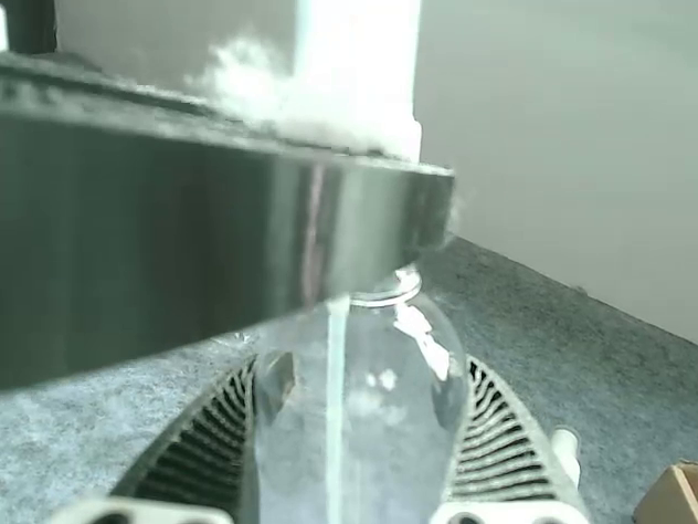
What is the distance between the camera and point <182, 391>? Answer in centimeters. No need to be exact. 26
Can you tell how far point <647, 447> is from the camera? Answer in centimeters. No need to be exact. 30
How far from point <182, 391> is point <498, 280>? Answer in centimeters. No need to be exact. 28
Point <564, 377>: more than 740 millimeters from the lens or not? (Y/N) N
